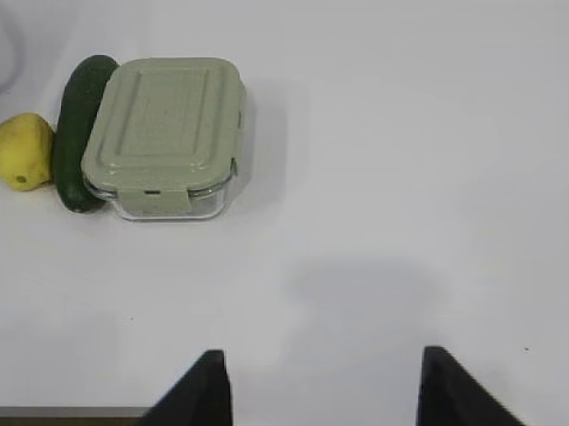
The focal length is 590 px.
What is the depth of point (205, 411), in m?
0.095
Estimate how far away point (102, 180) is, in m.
0.390
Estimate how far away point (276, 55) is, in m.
0.547
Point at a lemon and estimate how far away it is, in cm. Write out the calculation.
Pixel: (22, 152)
Opposite edges: (19, 115), (19, 190)
Size in the image = 190 - 115 = 75 px
Real size ~ 5.7 cm
Distance from the camera = focal length * real size / size in the image = 590 * 5.7 / 75 = 44.8 cm
